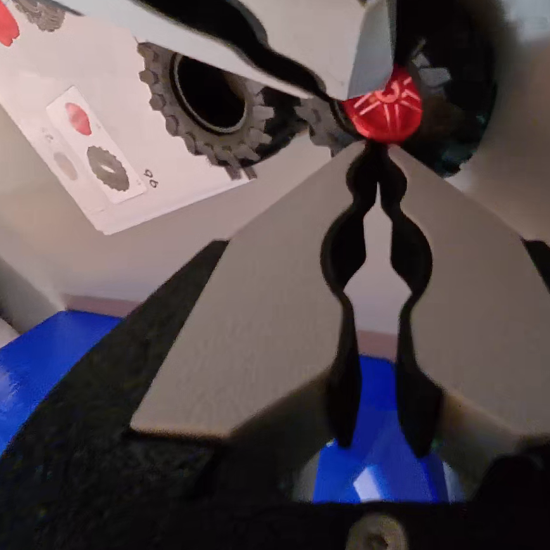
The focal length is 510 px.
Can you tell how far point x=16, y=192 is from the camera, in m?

0.336

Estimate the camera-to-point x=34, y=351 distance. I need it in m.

0.360

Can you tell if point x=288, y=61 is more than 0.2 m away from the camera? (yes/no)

no

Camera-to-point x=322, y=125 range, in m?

0.142

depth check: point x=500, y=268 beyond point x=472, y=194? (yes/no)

no

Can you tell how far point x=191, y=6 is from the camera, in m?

0.087

